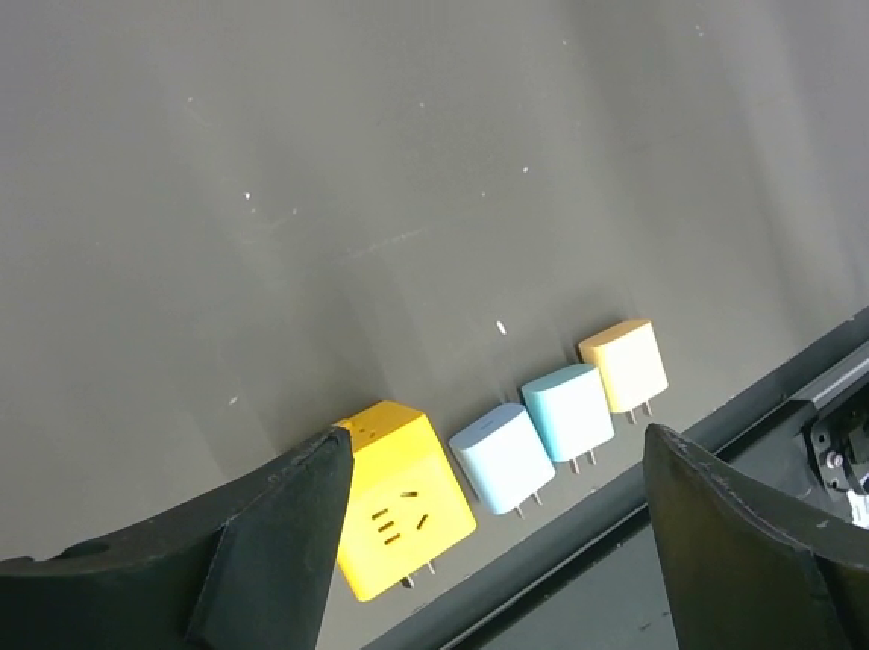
If the image is turned a quarter turn clockwise, does the yellow cube @ 408,514 end up lower or higher than the small yellow block @ 624,352? higher
With a horizontal ruler's zero at the left edge of the photo, which has the larger reading, the yellow cube @ 408,514 or the small yellow block @ 624,352? the small yellow block
If you swept your eyes down from the top edge of the picture, which of the light blue block @ 499,450 or the small yellow block @ 624,352 would you come to first? the small yellow block
